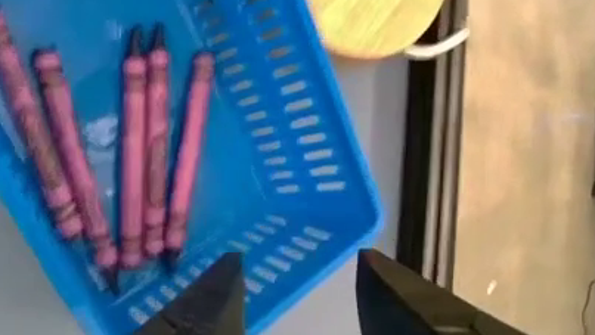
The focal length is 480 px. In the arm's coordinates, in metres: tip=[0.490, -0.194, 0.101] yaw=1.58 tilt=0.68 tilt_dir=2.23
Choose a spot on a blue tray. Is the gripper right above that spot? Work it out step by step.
Blue tray: pixel (294, 109)
Spot straight below the gripper: (150, 251)
Gap right in the image ≈ 0.048 m
Gap up in the image ≈ 0.056 m
Image right, in the arm's axes = (cos(yaw), sin(yaw)) = (cos(1.58), sin(1.58)) = (-0.009, 1.000)
Image up, in the arm's axes = (-sin(yaw), cos(yaw)) = (-1.000, -0.009)
Move = gap right × image right + gap up × image up = 0.048 × (-0.009, 1.000) + 0.056 × (-1.000, -0.009) = (-0.056, 0.047) m
New position = tip + move = (0.490, -0.194) + (-0.056, 0.047) = (0.434, -0.147) m
Distance to move = √((-0.056)² + 0.047²) = 0.073 m
Lined up (within 0.02 m)? 0.073 ≥ 0.02, so no
